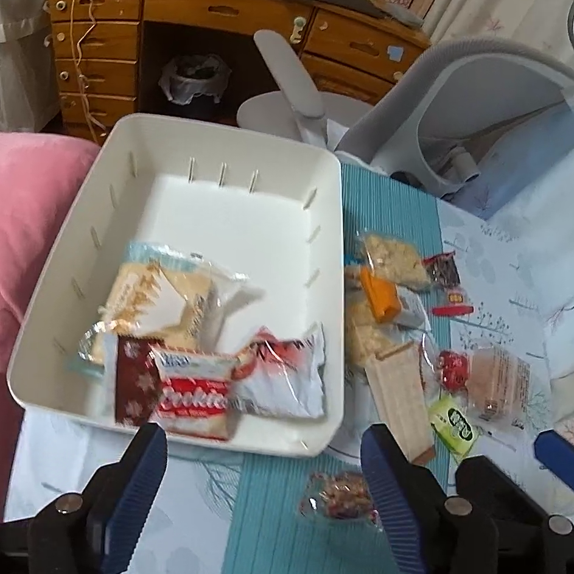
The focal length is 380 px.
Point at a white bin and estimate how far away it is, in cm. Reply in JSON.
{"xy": [225, 134], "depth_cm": 36.5}
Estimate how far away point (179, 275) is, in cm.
34.1
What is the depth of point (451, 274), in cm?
44.0
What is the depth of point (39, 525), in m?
0.066
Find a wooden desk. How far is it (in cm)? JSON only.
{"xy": [237, 21], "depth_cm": 78.6}
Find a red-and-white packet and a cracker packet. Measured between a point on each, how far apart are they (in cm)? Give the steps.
Red-and-white packet: at (279, 380), depth ≈ 28.5 cm
Cracker packet: at (157, 301), depth ≈ 32.4 cm
Offset across the image ≈ 12.4 cm
Depth offset = 32.4 − 28.5 = 3.9 cm
Distance = √(offset across the image² + depth offset²) = √(12.4² + 3.9²) = 13.0 cm
